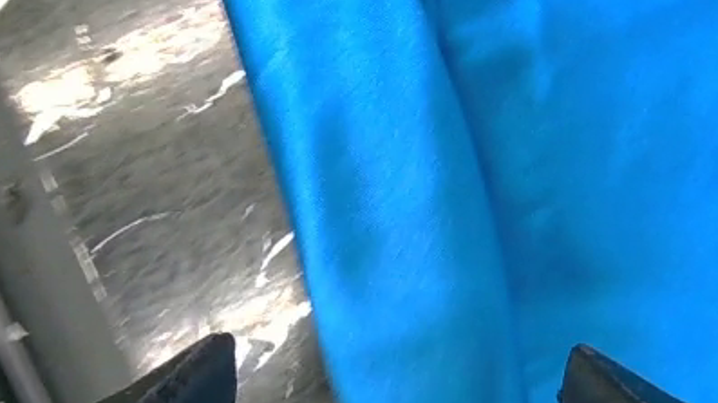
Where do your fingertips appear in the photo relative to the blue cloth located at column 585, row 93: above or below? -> Below
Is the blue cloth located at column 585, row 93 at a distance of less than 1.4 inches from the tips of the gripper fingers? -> No
